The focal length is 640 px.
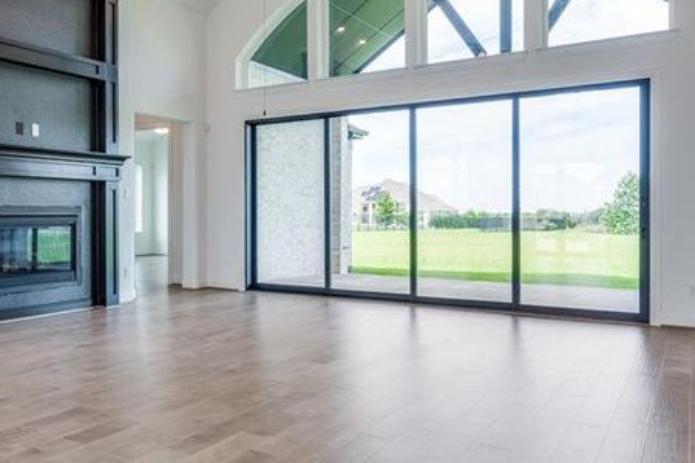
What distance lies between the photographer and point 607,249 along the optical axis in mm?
6910

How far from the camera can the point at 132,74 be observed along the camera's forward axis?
25.4ft

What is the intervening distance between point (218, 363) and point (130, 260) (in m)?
3.73

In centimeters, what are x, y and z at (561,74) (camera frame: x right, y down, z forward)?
(210, -160, 698)

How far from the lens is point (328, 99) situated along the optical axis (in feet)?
26.8

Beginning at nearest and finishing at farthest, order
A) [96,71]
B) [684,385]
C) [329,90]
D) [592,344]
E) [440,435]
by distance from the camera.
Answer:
[440,435] < [684,385] < [592,344] < [96,71] < [329,90]

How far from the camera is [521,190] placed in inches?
284

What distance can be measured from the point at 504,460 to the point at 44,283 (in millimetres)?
5120

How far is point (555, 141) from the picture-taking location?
7.11m

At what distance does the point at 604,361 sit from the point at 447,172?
3.10 metres

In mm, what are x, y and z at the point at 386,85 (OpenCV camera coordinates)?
(420, -1748, 7821)

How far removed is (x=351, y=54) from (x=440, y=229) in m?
2.45

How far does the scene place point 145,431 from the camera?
3.09 m

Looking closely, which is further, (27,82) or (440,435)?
(27,82)

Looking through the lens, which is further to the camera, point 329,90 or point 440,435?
point 329,90

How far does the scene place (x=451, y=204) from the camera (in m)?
7.60

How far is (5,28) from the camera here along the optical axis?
5.84 m

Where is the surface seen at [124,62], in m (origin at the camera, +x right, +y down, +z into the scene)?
(-2.75, -2.09, 7.48)

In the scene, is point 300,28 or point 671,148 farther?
point 300,28

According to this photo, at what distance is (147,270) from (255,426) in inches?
348

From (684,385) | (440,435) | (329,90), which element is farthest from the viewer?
(329,90)

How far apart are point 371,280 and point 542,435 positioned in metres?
5.04

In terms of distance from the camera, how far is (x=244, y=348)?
5.12 metres
